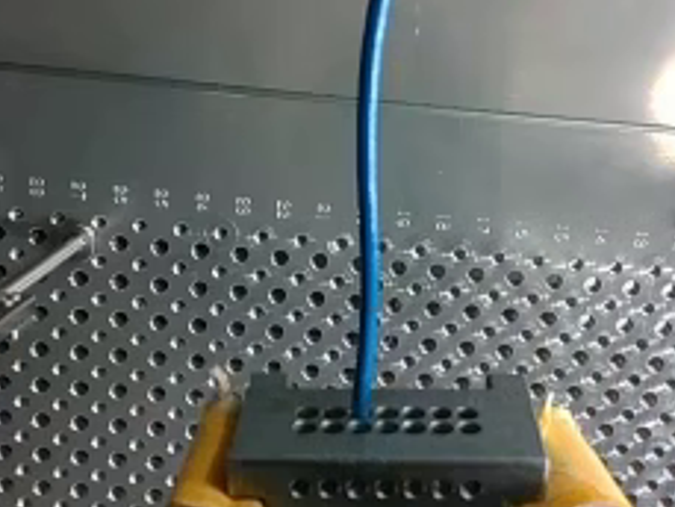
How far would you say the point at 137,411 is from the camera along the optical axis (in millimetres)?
474

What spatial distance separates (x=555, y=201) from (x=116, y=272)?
22.3 cm

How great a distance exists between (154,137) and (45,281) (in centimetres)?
9.4

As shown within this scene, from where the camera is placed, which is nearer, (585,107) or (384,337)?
(585,107)

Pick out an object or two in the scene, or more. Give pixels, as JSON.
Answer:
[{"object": "blue cable", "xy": [372, 163]}, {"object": "grey connector block", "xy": [387, 428]}]

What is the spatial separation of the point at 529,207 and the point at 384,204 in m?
0.072

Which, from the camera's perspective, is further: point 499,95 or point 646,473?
point 646,473

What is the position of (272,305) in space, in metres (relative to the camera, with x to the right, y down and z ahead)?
(-0.033, 0.027, 0.455)

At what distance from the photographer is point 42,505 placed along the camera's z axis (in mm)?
487

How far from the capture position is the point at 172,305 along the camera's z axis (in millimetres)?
457

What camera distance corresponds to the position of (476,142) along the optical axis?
432 millimetres

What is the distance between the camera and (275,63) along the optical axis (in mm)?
426

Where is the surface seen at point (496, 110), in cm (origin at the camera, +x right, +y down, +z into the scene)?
(7.6, -6.8, 42.8)

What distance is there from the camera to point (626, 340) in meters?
0.454

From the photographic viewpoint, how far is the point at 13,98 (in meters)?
0.434

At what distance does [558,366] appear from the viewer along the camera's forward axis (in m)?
0.459

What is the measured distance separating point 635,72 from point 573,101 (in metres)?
0.031
